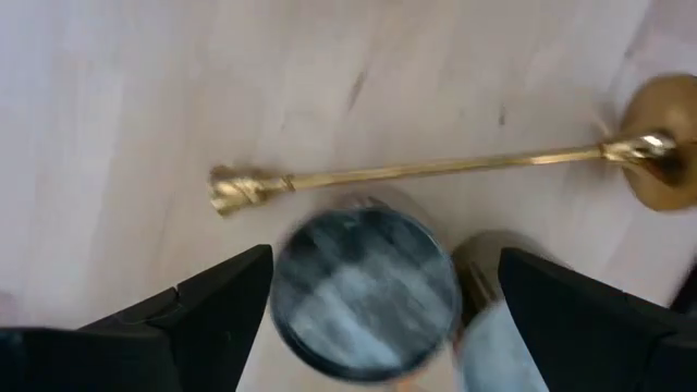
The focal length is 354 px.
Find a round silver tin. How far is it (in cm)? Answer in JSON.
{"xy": [365, 294], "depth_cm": 14.6}
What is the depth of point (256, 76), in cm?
22.0
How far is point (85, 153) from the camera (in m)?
0.239
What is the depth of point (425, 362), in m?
0.147
